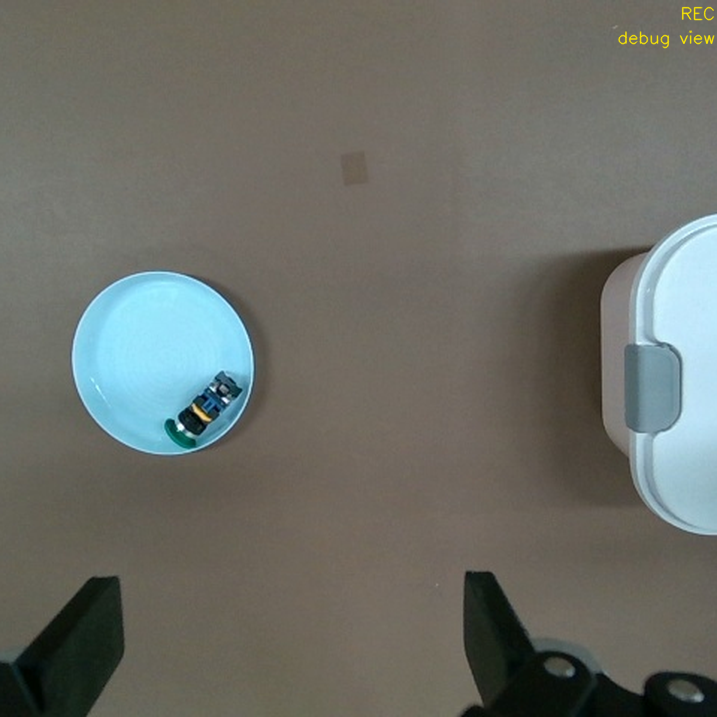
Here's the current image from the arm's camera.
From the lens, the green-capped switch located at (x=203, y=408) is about 55.9 centimeters away.
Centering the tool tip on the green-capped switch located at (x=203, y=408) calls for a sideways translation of 11.5 centimeters to the left.
